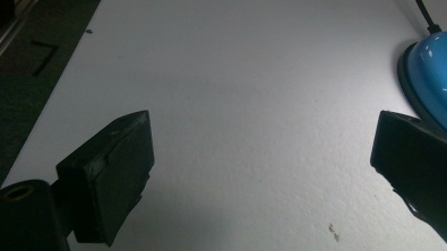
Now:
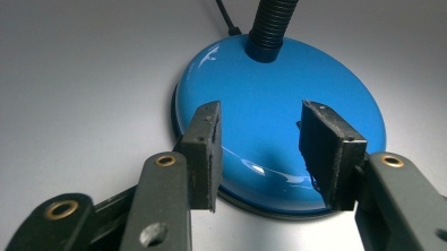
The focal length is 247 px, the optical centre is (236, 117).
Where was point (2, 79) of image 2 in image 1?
[286, 26]
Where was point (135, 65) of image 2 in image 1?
[362, 37]
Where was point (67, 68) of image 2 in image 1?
[320, 28]
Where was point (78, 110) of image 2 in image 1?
[339, 60]
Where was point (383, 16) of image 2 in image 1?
out of view
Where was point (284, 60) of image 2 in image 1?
out of view
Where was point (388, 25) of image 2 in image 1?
out of view
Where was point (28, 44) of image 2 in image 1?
[289, 4]
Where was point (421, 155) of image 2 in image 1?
out of view
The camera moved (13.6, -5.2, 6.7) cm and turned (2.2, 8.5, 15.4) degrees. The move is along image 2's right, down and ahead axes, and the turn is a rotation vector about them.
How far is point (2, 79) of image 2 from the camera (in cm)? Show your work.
Match in image 1: (286, 26)
Lens distortion: small
Without the rotation = (286, 26) rotated by (-2.2, -8.5, -15.4) degrees = (225, 33)
Parallax in x = 225 − 2 = 223 px
Pixels from centre = 225 − 236 = -11 px
Depth = (focal length × move right − pixels from centre × move ahead) / parallax = (247 × 13.6 − (-11) × 6.7) / 223 = (3359.2 − (-73.7)) / 223 = 3432.9 / 223 = 15.4 cm
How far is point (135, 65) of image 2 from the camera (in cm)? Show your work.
Match in image 1: (362, 37)
Lens distortion: small
Without the rotation = (362, 37) rotated by (-2.2, -8.5, -15.4) degrees = (296, 28)
Parallax in x = 296 − 135 = 161 px
Pixels from centre = 296 − 236 = 60 px
Depth = (focal length × move right − pixels from centre × move ahead) / parallax = (247 × 13.6 − 60 × 6.7) / 161 = (3359.2 − 402) / 161 = 2957.2 / 161 = 18.4 cm
